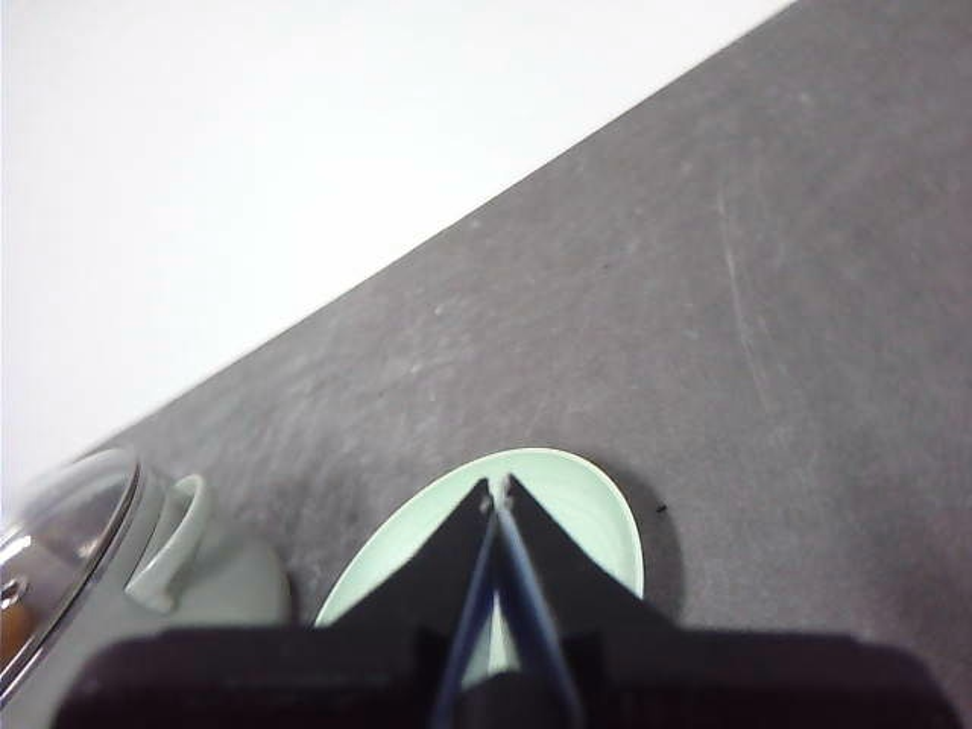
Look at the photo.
How much does the wrist need to advance for the fingertips to be even with the plate near 585,509? In centimetres, please. Use a full sentence. The approach depth from the fingertips to the plate near 585,509 is about 17.9 cm.
How much does the wrist need to advance for the fingertips to be even with the steamer near 199,570? In centimetres, please. Use a full sentence. The approach depth from the fingertips to the steamer near 199,570 is about 17.4 cm.
How much do I need to move up or down, in my own frame, to center the gripper on the steamer near 199,570? In centimetres, please. Use a full sentence. The up/down offset of the steamer near 199,570 from the tool axis, in the gripper's frame, is 15.4 cm down.
gripper to the plate near 585,509: go left or go right? Use a full sentence. To center on the plate near 585,509, the arm must translate right.
